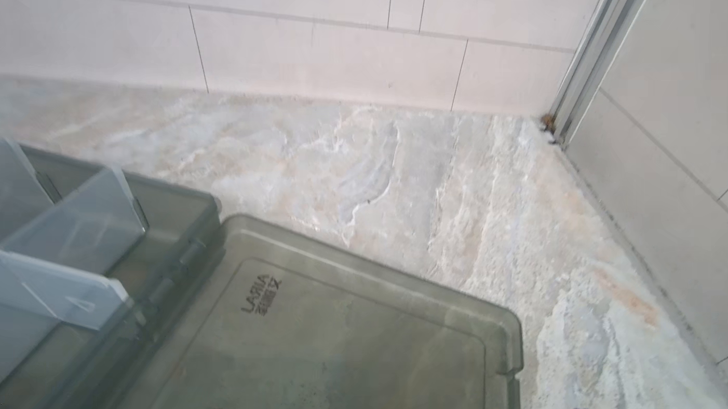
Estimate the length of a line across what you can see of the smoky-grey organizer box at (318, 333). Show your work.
Actual size ≈ 29.3 cm
Opposite edges: (5, 333), (520, 333)
Size in pixels = 520 − 5 = 515 px
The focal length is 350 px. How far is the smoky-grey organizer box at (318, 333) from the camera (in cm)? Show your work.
Depth = focal length × actual size / size in pixels = 350 × 29.3 / 515 = 19.9 cm
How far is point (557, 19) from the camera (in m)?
0.422
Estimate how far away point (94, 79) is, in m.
0.389
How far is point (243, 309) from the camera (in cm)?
22.5
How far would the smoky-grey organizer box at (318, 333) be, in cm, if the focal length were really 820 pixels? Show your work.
Depth = focal length × actual size / size in pixels = 820 × 29.3 / 515 = 46.7 cm
